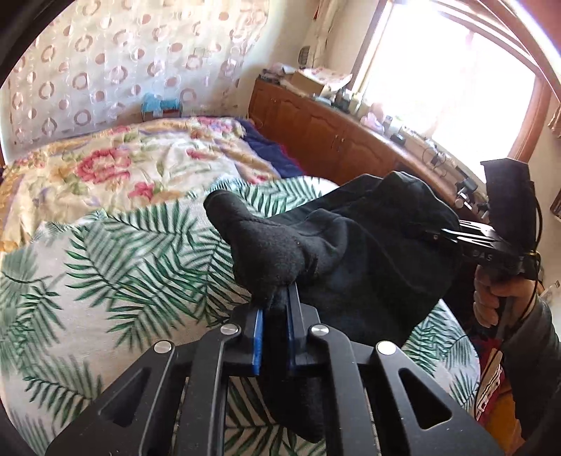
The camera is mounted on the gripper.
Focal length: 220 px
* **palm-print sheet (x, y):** [105, 263]
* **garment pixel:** [351, 253]
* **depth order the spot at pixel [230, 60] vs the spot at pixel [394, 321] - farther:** the spot at pixel [230, 60]
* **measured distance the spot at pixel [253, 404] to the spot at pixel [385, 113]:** 1655 millimetres
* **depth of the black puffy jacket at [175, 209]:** no black puffy jacket in view
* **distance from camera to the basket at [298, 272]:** can't see any basket
